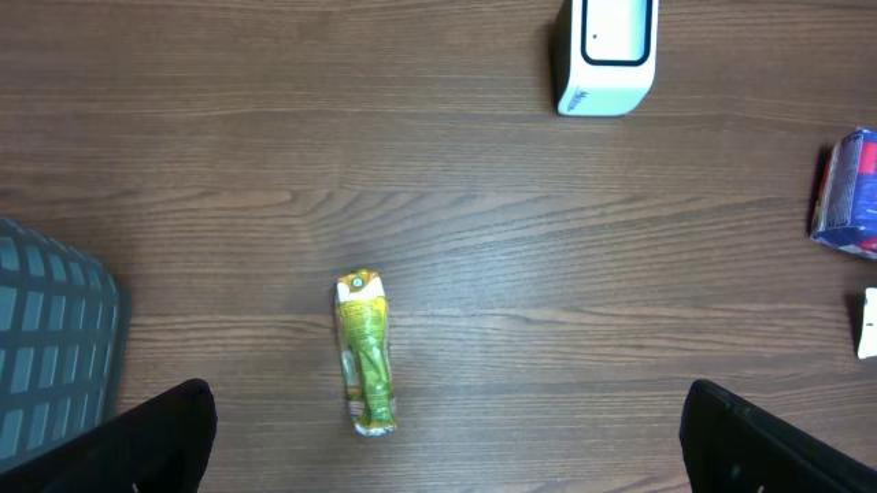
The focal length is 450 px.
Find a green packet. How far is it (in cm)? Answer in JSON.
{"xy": [361, 300], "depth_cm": 37.6}
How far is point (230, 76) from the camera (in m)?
0.460
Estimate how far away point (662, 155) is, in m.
0.507
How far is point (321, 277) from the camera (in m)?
0.432
